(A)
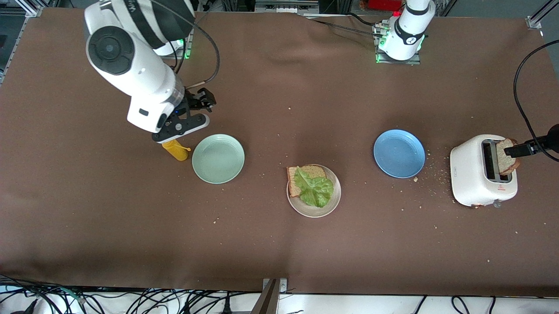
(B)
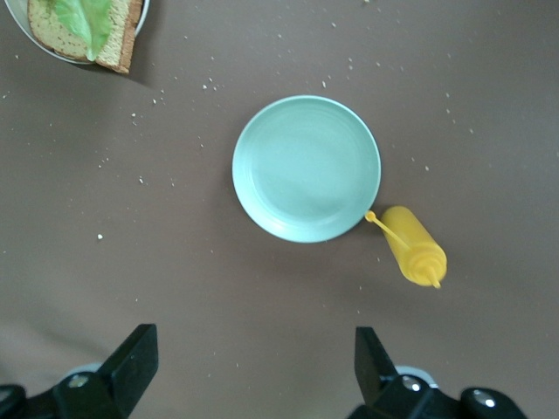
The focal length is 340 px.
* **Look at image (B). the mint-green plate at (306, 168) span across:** 19.9 cm
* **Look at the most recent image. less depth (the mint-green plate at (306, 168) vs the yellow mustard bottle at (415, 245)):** the yellow mustard bottle
